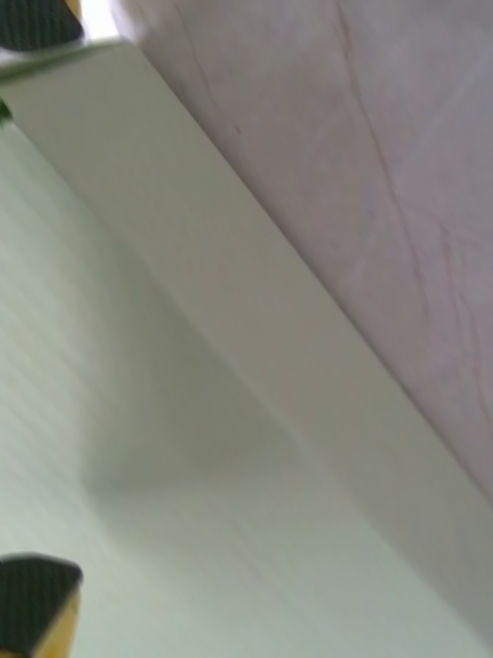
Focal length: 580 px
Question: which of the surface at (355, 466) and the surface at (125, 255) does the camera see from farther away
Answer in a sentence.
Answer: Between the surface at (355, 466) and the surface at (125, 255), the more distant from the lens is the surface at (355, 466).

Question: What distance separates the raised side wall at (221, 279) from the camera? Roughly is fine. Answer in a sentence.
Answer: The distance between the camera and the raised side wall at (221, 279) comes out to 9 centimeters.

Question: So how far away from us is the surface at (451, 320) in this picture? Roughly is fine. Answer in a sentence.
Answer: The surface at (451, 320) sits 11 centimeters from the camera.

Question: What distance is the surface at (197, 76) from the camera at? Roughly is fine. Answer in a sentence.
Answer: The z-distance from the camera to the surface at (197, 76) is 10 centimeters.

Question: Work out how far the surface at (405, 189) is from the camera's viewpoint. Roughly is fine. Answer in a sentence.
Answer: The range from the camera to the surface at (405, 189) is 10 centimeters.

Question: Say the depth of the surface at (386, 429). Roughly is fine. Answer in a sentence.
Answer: Relative to the camera, the surface at (386, 429) sits at a depth of 11 centimeters.

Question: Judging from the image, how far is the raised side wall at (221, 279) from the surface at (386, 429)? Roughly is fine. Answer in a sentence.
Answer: Measured in 3D, the distance from the raised side wall at (221, 279) to the surface at (386, 429) is 5 centimeters.

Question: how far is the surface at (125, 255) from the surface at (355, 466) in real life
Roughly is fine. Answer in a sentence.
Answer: The distance separating the surface at (355, 466) and the surface at (125, 255) is roughly 5 centimeters.

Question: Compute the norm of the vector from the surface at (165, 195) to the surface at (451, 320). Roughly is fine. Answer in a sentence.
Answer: The vector from the surface at (165, 195) to the surface at (451, 320) has a length of 6 centimeters.

